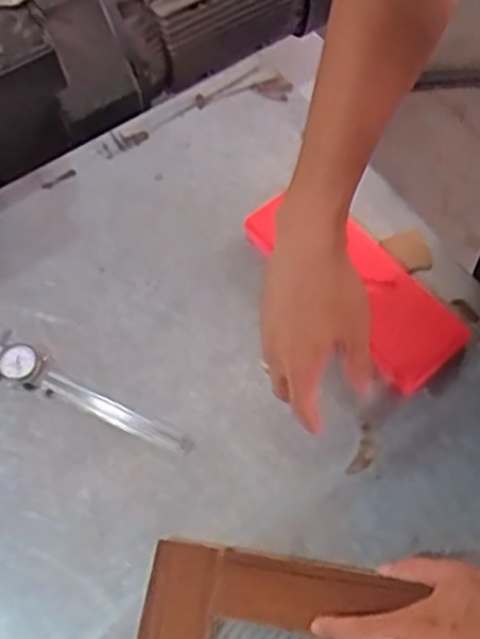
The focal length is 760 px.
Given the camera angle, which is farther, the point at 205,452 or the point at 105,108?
the point at 105,108

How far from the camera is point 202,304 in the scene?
0.78 meters

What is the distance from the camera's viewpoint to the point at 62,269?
31.55 inches

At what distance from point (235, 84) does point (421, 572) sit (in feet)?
1.90

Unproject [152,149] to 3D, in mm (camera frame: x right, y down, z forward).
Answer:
(-100, -194, 863)

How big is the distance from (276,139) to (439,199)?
934mm

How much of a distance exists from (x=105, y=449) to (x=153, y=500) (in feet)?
0.23

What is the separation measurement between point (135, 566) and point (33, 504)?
0.379 ft

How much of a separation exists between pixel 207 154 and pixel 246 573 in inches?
17.96

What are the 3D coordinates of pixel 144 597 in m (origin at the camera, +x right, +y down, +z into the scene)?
(-0.080, 0.233, 0.643)

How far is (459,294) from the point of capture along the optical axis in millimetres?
764

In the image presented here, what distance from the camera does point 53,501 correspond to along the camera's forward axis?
69.8cm

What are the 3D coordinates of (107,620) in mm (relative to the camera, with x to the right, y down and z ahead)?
(-111, 252, 643)

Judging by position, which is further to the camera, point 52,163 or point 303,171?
point 52,163

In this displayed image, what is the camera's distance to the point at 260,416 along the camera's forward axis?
717 millimetres

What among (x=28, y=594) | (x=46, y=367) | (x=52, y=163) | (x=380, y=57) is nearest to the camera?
(x=380, y=57)

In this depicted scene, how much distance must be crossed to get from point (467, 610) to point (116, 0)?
741 mm

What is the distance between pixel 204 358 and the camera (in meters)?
0.75

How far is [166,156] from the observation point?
857 mm

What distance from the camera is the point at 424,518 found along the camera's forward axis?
672 mm

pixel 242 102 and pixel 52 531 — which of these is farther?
pixel 242 102

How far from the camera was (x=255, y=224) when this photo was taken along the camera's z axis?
0.77 metres

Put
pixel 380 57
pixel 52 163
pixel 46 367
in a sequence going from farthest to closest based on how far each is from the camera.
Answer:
pixel 52 163 > pixel 46 367 > pixel 380 57
